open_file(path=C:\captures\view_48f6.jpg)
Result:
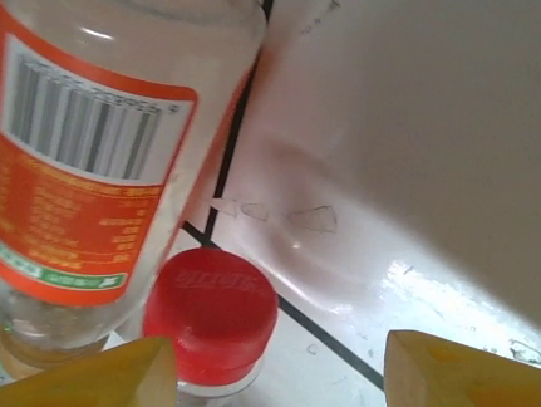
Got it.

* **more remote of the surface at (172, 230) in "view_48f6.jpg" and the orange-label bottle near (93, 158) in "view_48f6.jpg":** surface at (172, 230) in "view_48f6.jpg"
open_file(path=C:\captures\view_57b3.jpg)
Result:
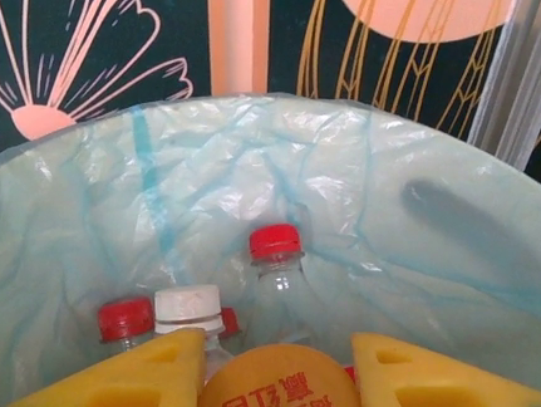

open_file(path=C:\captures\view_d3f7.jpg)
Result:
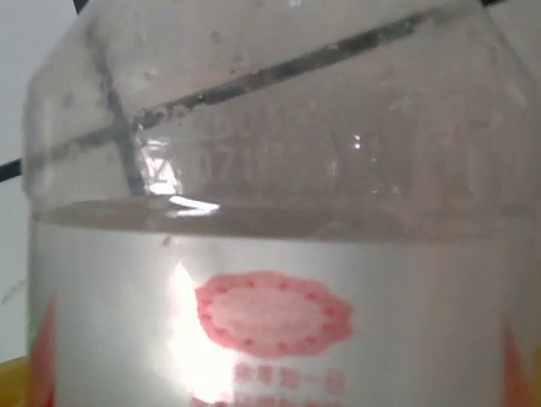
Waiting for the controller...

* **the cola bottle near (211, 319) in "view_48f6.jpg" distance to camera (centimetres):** 10.6
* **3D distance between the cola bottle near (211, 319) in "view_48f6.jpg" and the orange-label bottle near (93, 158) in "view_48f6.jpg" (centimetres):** 4.2
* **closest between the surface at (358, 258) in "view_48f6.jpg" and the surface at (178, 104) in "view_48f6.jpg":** surface at (178, 104) in "view_48f6.jpg"
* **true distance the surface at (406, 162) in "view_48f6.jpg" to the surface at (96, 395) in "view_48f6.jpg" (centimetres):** 7.9
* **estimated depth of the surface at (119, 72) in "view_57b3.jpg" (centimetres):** 32.5
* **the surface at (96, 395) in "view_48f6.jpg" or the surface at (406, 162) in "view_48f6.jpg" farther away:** surface at (406, 162) in "view_48f6.jpg"
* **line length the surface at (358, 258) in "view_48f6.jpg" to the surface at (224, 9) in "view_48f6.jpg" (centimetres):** 6.9
